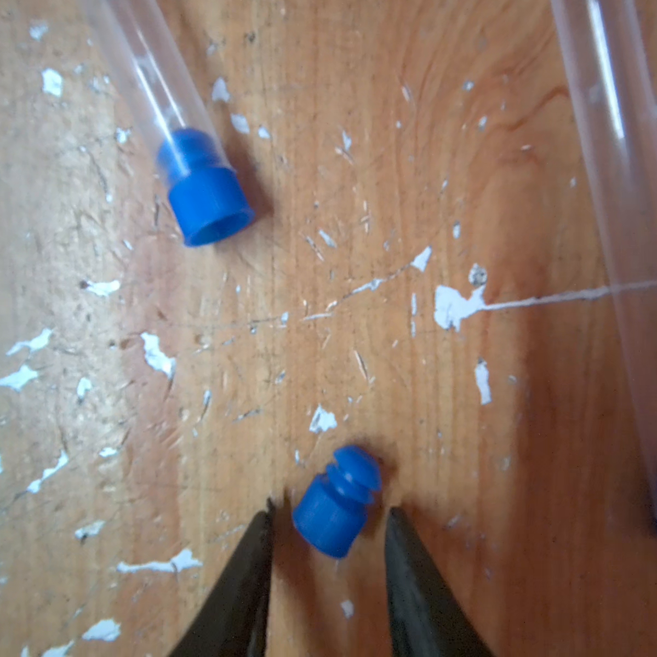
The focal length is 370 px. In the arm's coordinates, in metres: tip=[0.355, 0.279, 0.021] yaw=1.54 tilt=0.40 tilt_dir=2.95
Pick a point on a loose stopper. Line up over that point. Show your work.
Loose stopper: at (336, 506)
Where the gripper would land: (332, 530)
Gap right in the picture ≈ 0.000 m
Gap up in the picture ≈ 0.011 m
Picture right, in the arm's axes = (cos(yaw), sin(yaw)) = (cos(1.54), sin(1.54)) = (0.031, 1.000)
Picture up, in the arm's axes = (-sin(yaw), cos(yaw)) = (-1.000, 0.031)
Move = gap right × picture right + gap up × picture up = 0.000 × (0.031, 1.000) + 0.011 × (-1.000, 0.031) = (-0.011, 0.000) m
Target = tip + move = (0.355, 0.279) + (-0.011, 0.000) = (0.344, 0.279) m
Distance to move = √((-0.011)² + 0.000²) = 0.011 m
Already lined up (within 0.02 m)? 0.011 < 0.02, so yes
